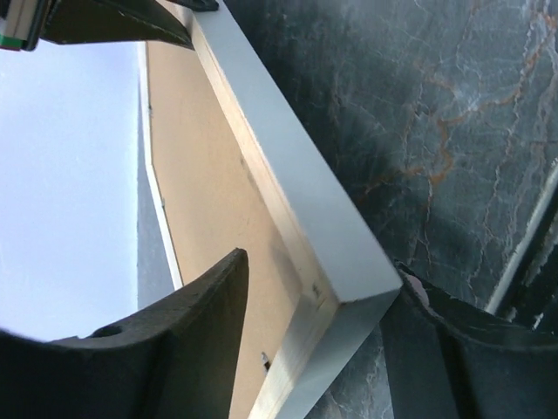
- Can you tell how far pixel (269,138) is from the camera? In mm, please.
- Somewhere near 138 mm.
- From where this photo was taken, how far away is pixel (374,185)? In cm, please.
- I'd estimate 18.1 cm.
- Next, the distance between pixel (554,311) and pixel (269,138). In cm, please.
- Roughly 11.2 cm.
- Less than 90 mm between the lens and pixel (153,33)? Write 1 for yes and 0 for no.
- 0
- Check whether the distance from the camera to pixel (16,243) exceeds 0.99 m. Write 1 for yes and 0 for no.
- 0
